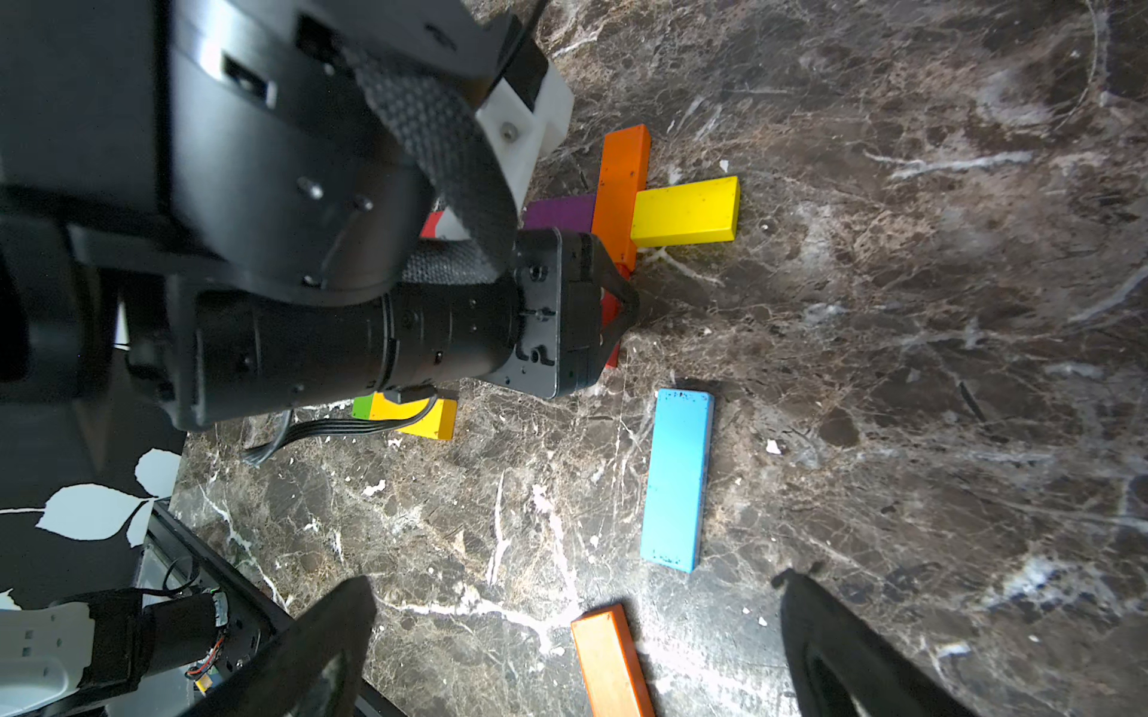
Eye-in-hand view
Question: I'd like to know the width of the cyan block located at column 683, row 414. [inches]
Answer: 1.1

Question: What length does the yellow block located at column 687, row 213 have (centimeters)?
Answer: 6.0

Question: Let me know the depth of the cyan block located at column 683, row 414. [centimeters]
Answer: 21.8

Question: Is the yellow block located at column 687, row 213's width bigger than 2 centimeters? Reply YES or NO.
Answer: YES.

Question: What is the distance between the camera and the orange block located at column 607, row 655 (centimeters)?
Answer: 21.8

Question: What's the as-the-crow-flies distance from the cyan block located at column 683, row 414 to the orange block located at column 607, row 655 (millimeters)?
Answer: 128

